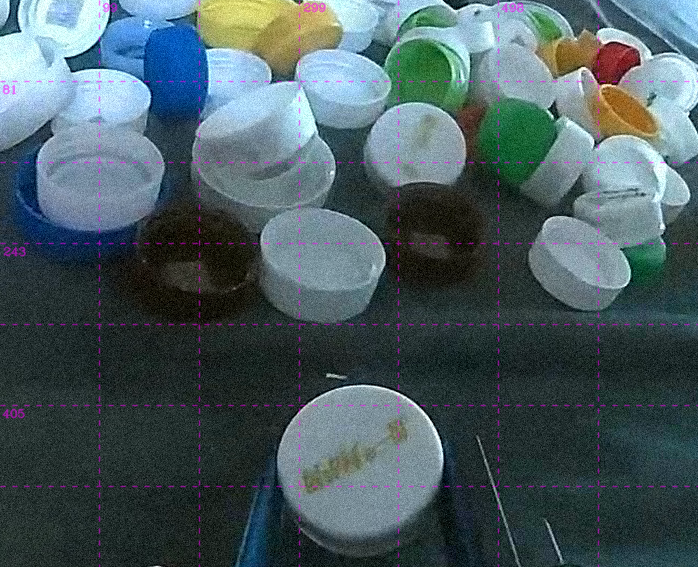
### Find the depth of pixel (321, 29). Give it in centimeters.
23.2 cm

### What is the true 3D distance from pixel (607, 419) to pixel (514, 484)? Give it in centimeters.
3.6 cm

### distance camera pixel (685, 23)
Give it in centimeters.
45.2 cm

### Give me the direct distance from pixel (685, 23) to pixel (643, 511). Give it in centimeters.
45.2 cm

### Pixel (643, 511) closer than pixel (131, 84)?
Yes

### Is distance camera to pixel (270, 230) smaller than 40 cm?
Yes

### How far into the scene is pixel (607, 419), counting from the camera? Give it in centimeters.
15.9 cm

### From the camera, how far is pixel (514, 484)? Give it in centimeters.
14.1 cm

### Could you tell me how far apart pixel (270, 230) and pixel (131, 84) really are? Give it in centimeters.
7.2 cm

